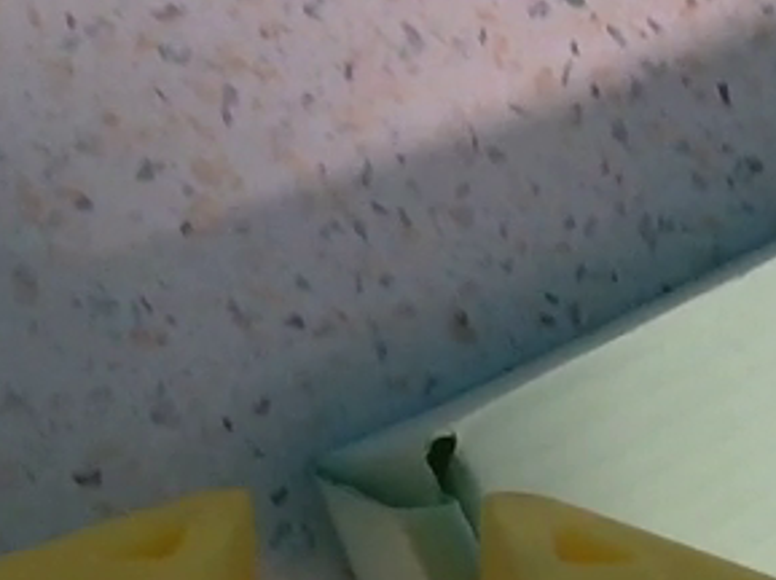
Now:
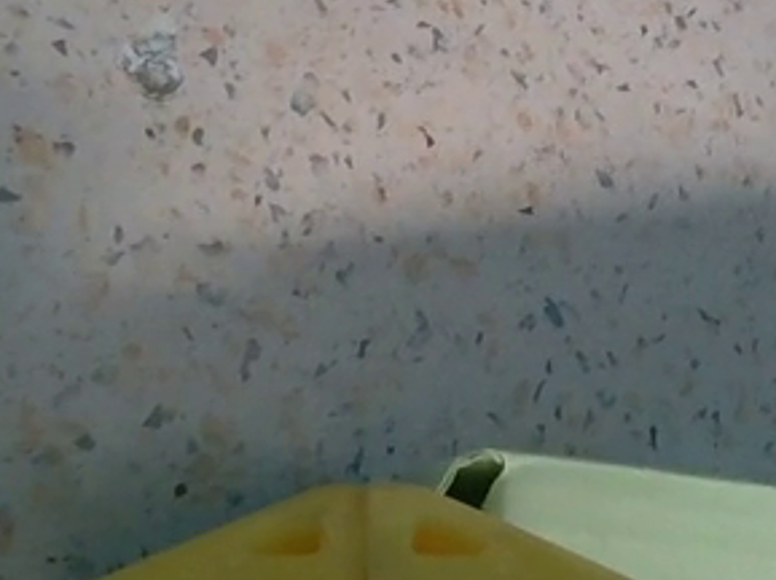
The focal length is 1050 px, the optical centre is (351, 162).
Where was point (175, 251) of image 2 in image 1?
[131, 25]
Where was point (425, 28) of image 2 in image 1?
out of view
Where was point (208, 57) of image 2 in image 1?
out of view
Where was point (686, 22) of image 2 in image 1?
out of view
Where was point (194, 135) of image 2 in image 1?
out of view
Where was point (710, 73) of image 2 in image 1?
out of view
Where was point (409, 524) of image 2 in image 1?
on the gripper
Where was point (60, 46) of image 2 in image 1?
out of view
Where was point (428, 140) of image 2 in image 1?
out of view
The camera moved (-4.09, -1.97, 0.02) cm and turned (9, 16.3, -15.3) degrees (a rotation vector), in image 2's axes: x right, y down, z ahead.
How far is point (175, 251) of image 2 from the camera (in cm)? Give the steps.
In image 1: (131, 25)
Lens distortion: small
Without the rotation = (131, 25) rotated by (-9, -16.3, 15.3) degrees = (-174, 84)
Shift in x = -174 - 175 = -349 px
Pixels from centre = -174 - 351 = -525 px
Depth = (focal length * move right - pixels from centre * move ahead) / shift = (1050 * (-4.09) - (-525) * 0.02) / (-349) = (-4294.5 - (-10.5)) / (-349) = -4284 / (-349) = 12.3 cm
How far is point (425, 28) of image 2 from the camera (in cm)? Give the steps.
In image 1: out of view, so can't triangulate
Estimated depth ~ 15.4 cm
